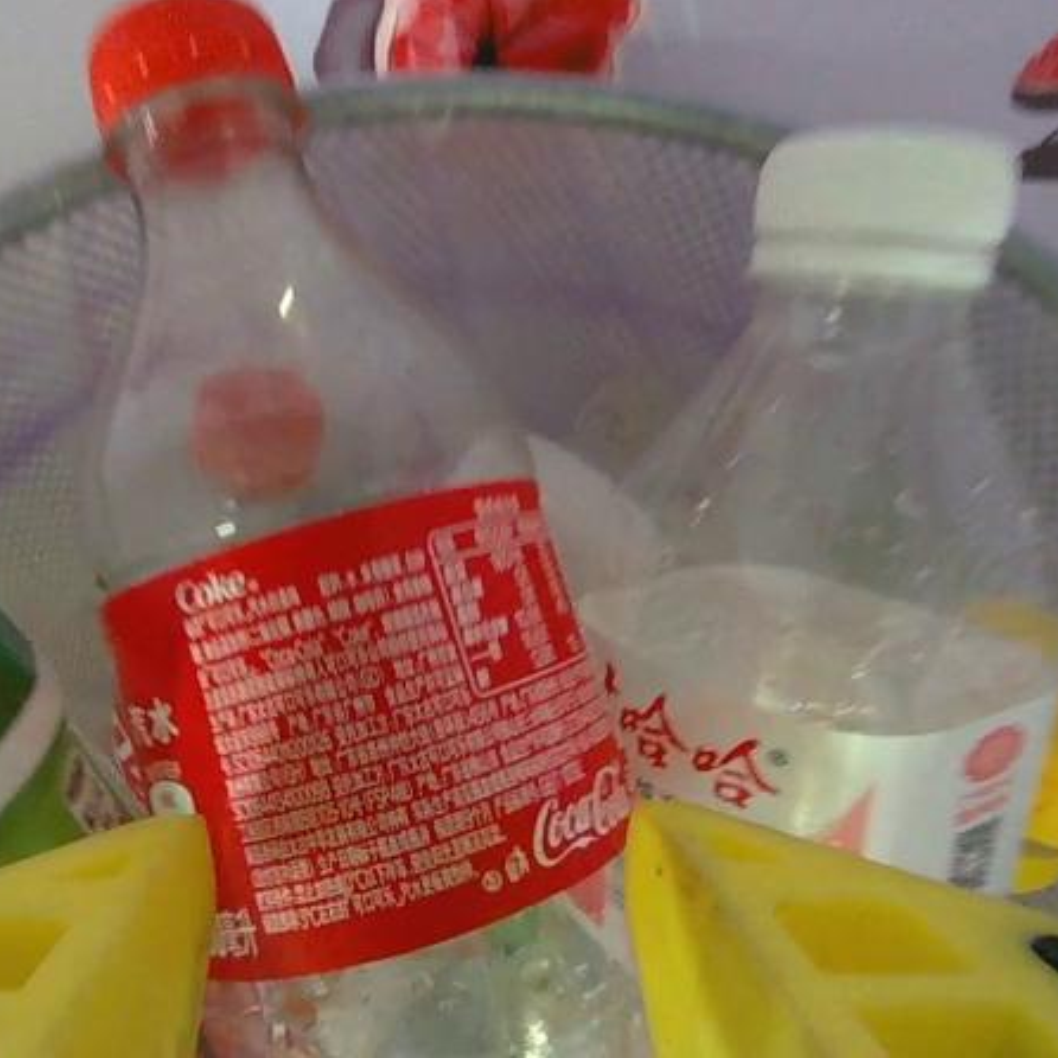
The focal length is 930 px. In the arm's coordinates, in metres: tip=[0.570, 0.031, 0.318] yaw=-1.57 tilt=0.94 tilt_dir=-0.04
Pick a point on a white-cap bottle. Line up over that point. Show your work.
White-cap bottle: at (859, 608)
Spot straight below the gripper: (418, 856)
Error right in the picture ≈ 0.059 m
Error up in the picture ≈ 0.031 m
Picture right, in the arm's axes = (cos(yaw), sin(yaw)) = (cos(-1.57), sin(-1.57)) = (0.001, -1.000)
Picture up, in the arm's axes = (-sin(yaw), cos(yaw)) = (1.000, 0.001)
Move = error right · picture right + error up · picture up = 0.059 · (0.001, -1.000) + 0.031 · (1.000, 0.001) = (0.031, -0.059) m
Target = tip + move = (0.570, 0.031) + (0.031, -0.059) = (0.601, -0.028) m
Distance to move = √(0.031² + (-0.059)²) = 0.067 m
Lined up to begin with (within 0.02 m)? 0.067 ≥ 0.02, so no
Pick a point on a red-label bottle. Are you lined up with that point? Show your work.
Red-label bottle: at (352, 729)
Spot straight below the gripper: (418, 856)
Error right in the picture ≈ -0.007 m
Error up in the picture ≈ 0.012 m
Picture right, in the arm's axes = (cos(yaw), sin(yaw)) = (cos(-1.57), sin(-1.57)) = (0.001, -1.000)
Picture up, in the arm's axes = (-sin(yaw), cos(yaw)) = (1.000, 0.001)
Move = error right · picture right + error up · picture up = -0.007 · (0.001, -1.000) + 0.012 · (1.000, 0.001) = (0.012, 0.007) m
Target = tip + move = (0.570, 0.031) + (0.012, 0.007) = (0.582, 0.038) m
Distance to move = √(0.012² + 0.007²) = 0.014 m
Lined up (within 0.02 m)? 0.014 < 0.02, so yes
